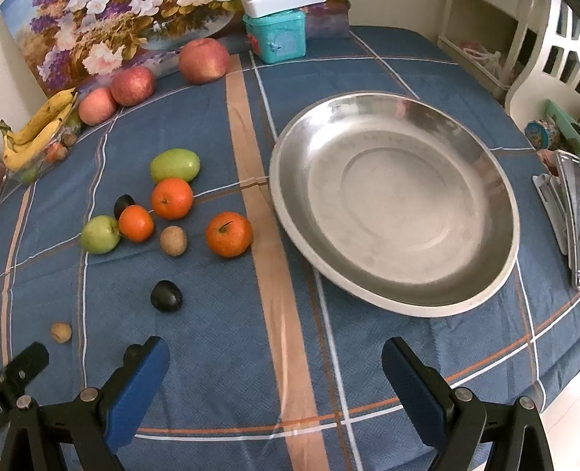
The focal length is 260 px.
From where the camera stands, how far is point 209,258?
0.21 meters

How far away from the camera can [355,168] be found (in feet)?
0.80

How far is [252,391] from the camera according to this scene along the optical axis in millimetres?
164

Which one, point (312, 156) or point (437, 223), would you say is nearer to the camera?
point (437, 223)

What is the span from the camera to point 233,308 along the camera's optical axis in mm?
195

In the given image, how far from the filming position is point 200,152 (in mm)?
268

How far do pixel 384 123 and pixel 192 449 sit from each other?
36.1cm

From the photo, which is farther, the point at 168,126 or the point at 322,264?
the point at 168,126

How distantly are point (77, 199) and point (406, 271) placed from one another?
15.66 inches

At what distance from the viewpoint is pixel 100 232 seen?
206mm

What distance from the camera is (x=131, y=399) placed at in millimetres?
60

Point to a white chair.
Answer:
[561, 57]

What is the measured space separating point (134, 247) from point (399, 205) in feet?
0.84

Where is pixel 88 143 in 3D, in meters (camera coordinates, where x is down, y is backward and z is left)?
(-0.165, -0.322, 0.328)

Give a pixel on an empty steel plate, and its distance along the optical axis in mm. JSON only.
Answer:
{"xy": [395, 236], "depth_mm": 210}

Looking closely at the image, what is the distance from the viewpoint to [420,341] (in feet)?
0.56

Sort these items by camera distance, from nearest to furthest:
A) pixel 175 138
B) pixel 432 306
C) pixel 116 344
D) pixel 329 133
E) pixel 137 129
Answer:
pixel 432 306 → pixel 116 344 → pixel 329 133 → pixel 175 138 → pixel 137 129

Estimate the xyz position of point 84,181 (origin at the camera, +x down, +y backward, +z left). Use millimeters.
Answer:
(-86, -282, 285)

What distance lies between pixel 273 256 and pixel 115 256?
0.539 ft
